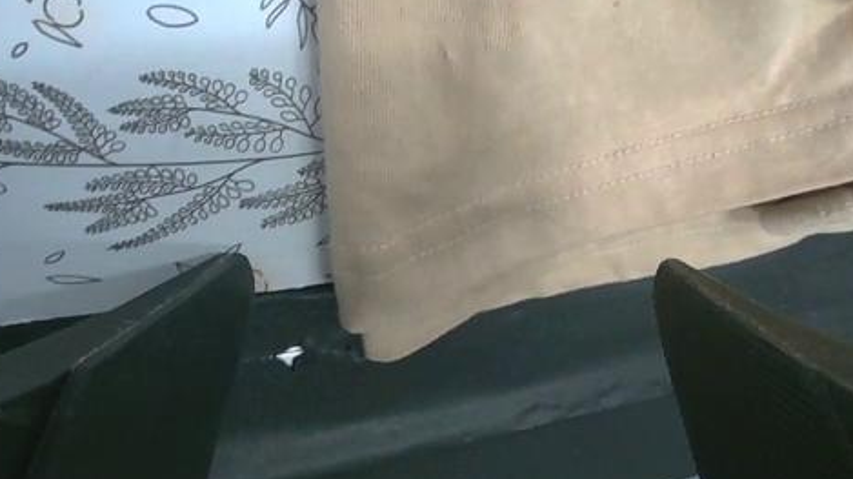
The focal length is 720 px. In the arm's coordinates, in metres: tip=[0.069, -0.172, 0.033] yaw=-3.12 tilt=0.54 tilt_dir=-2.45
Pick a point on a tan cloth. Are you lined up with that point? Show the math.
Tan cloth: pixel (695, 4)
Spot straight below the gripper: (426, 247)
Offset right in the picture ≈ 0.064 m
Offset up in the picture ≈ 0.047 m
Picture right, in the arm's axes = (cos(yaw), sin(yaw)) = (cos(-3.12), sin(-3.12)) = (-1.000, -0.022)
Picture up, in the arm's axes = (-sin(yaw), cos(yaw)) = (0.022, -1.000)
Move = offset right * picture right + offset up * picture up = 0.064 * (-1.000, -0.022) + 0.047 * (0.022, -1.000) = (-0.063, -0.048) m
Goal = tip + move = (0.069, -0.172) + (-0.063, -0.048) = (0.006, -0.220) m
Distance to move = sqrt((-0.063)^2 + (-0.048)^2) = 0.079 m
Lined up (within 0.02 m)? 0.079 >= 0.02, so no
